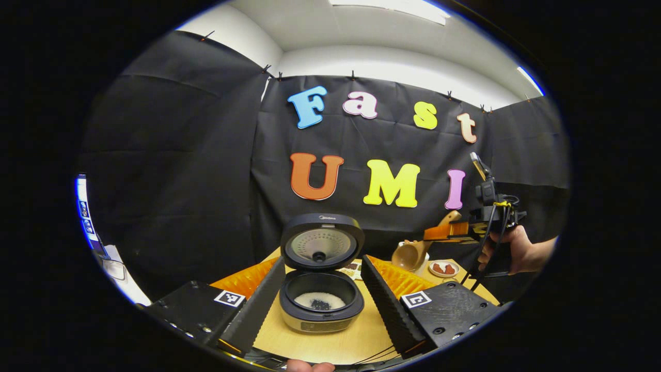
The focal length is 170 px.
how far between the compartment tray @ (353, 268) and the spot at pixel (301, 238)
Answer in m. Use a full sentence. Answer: The Euclidean distance from the compartment tray @ (353, 268) to the spot at pixel (301, 238) measures 0.452 m.
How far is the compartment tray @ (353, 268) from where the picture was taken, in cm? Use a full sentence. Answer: The compartment tray @ (353, 268) lies at roughly 68.5 cm from the camera.
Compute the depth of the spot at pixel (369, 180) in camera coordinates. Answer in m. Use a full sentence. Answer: In this image, the depth of the spot at pixel (369, 180) is roughly 0.925 m.
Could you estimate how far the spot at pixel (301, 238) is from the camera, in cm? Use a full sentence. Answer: The spot at pixel (301, 238) sits 39.0 cm from the camera.
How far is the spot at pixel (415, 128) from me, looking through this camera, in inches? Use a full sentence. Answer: The spot at pixel (415, 128) appears at a camera distance of 34.2 in.
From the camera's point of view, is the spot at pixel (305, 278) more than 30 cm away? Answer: yes
